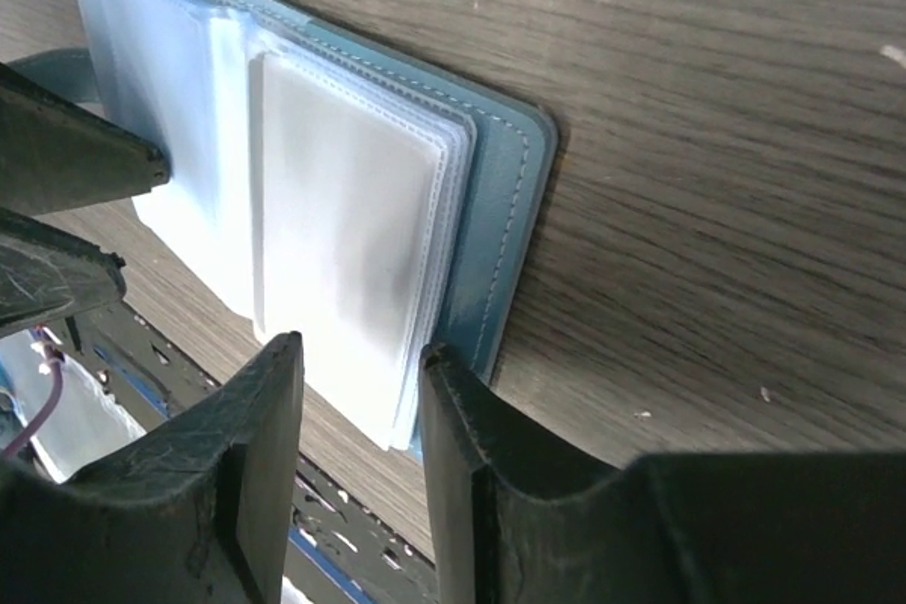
Sighting down the gripper, is the card holder seen at column 340, row 150 within 2 centimeters of that line?
[1] Yes [2] No
-> 2
